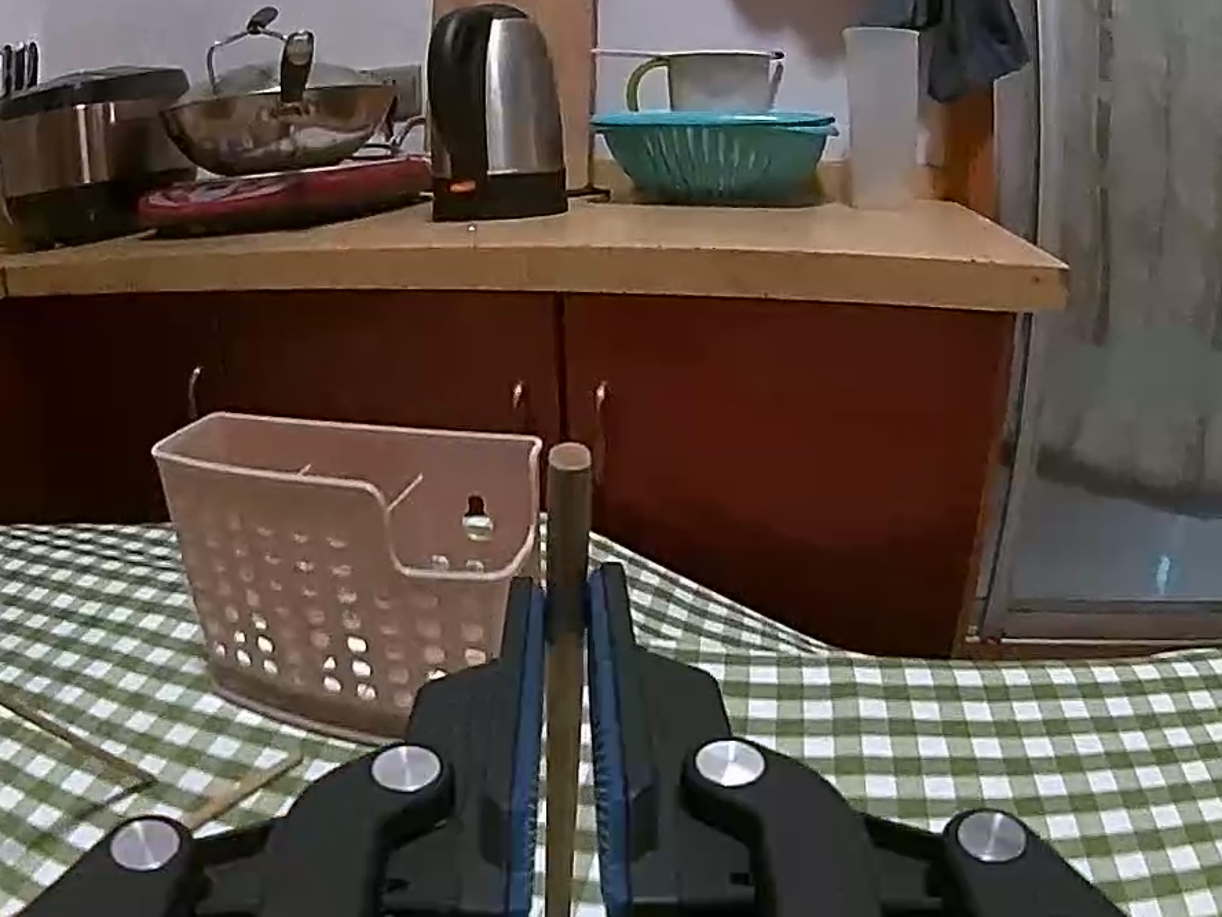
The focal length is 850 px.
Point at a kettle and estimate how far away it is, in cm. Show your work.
Location: (496, 112)
Endpoints: (427, 116), (558, 107)
Span in pixels = sqrt((558 - 427)^2 + (116 - 107)^2) = 131 px
Real span ≈ 13.9 cm
Depth = focal length * real span / span in pixels = 850 * 13.9 / 131 = 90.2 cm
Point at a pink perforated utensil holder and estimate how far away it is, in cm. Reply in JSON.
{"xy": [351, 566], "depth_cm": 35.3}
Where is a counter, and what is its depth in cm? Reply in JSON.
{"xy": [558, 263], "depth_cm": 67.1}
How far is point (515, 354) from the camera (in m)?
0.72
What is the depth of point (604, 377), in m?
0.71
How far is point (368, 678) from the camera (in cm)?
37.4
